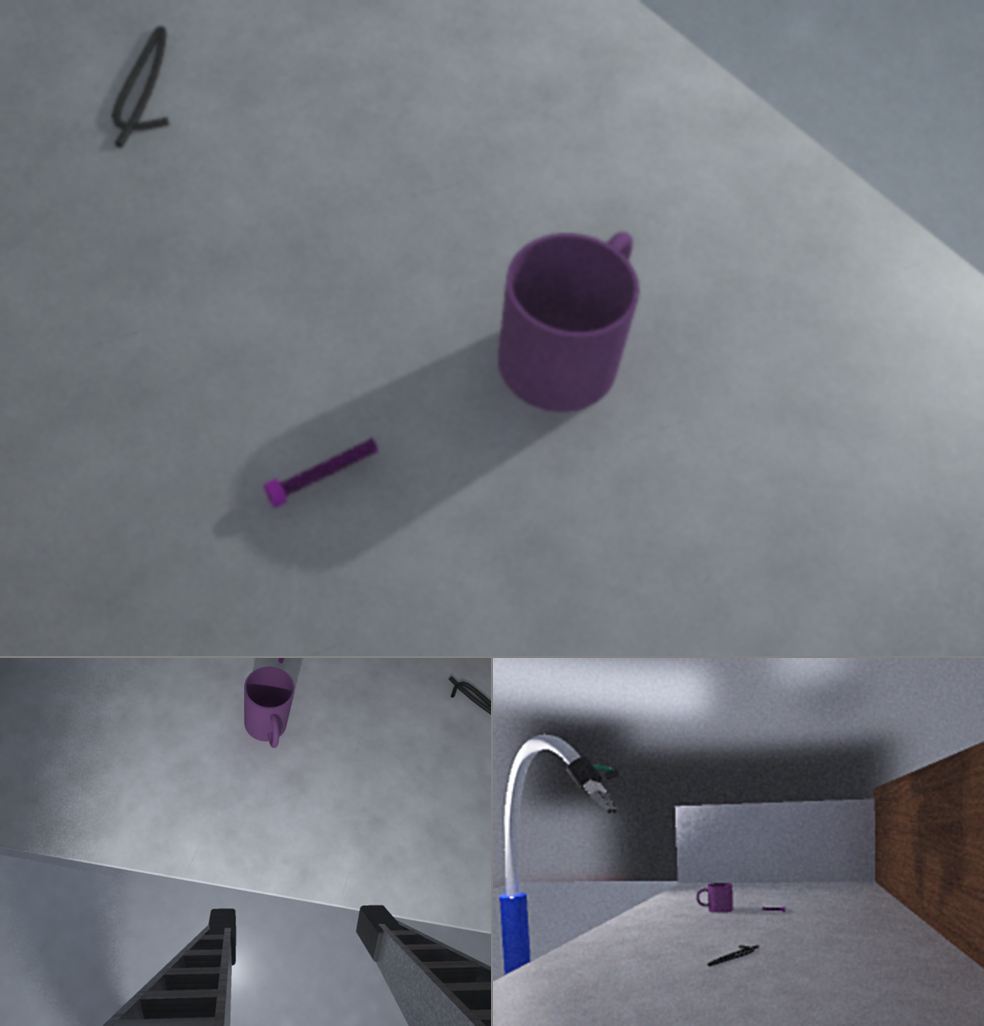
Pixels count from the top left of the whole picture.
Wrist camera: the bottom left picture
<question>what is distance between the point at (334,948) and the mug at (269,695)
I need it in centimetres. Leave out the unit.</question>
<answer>90.3</answer>
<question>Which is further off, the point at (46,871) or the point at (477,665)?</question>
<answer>point at (46,871)</answer>
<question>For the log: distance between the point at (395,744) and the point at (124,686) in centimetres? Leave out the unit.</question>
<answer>50.9</answer>
